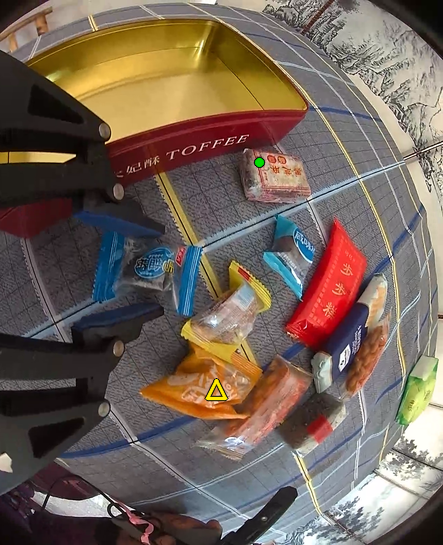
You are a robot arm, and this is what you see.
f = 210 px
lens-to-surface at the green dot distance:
12.6cm
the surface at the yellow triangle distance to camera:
10.5cm
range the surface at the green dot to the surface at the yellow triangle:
14.5cm
